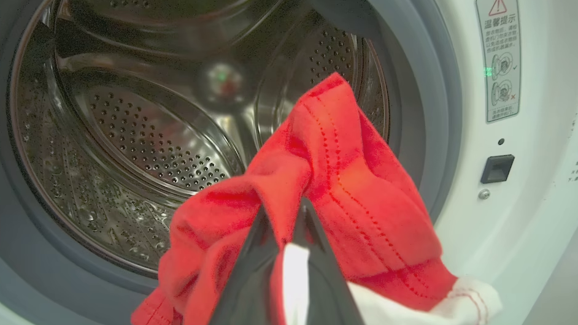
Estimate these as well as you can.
<question>Estimate depth: pixel column 336, row 167. Measure in cm.</question>
<answer>10.9 cm</answer>
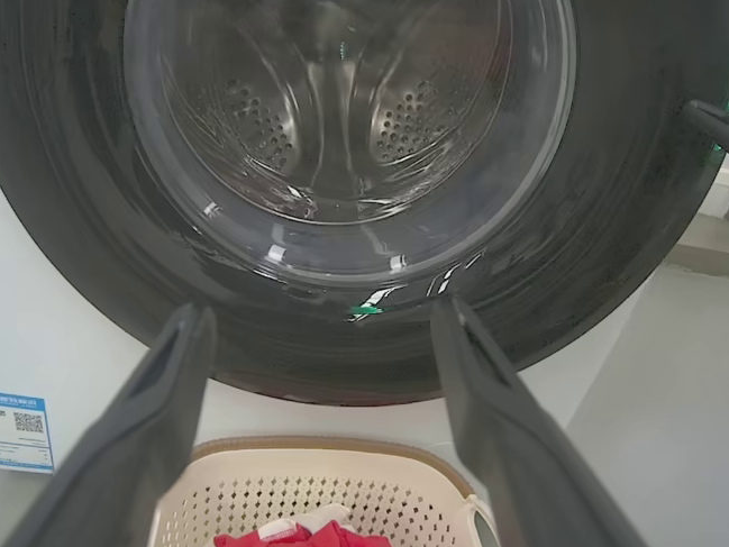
<question>Estimate depth: pixel column 381, row 446. Measure in cm.</question>
<answer>54.4 cm</answer>
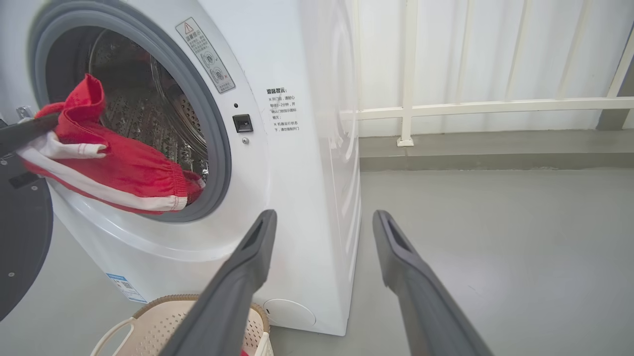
<question>Estimate depth: pixel column 471, row 259. Measure in cm.</question>
<answer>64.8 cm</answer>
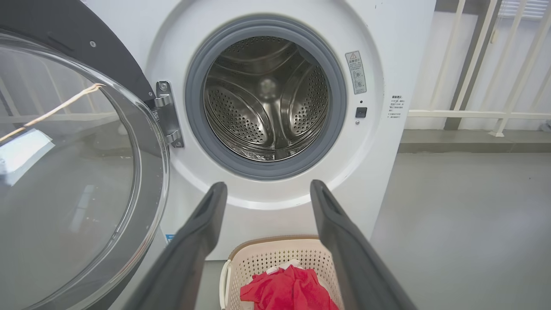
<question>Estimate depth: pixel column 351, row 61. Measure in cm.</question>
<answer>39.9 cm</answer>
